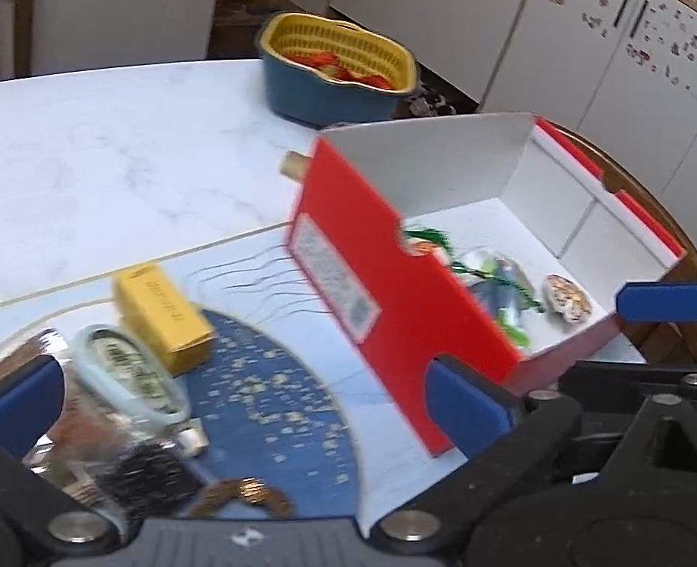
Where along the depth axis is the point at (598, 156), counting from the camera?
Estimated at 73.2 centimetres.
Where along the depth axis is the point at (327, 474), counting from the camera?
Estimated at 33.0 centimetres.
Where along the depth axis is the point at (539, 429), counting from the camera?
Estimated at 9.3 centimetres.
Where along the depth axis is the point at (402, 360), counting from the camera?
Estimated at 36.5 centimetres.
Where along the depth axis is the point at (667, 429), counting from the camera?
Estimated at 8.4 centimetres.
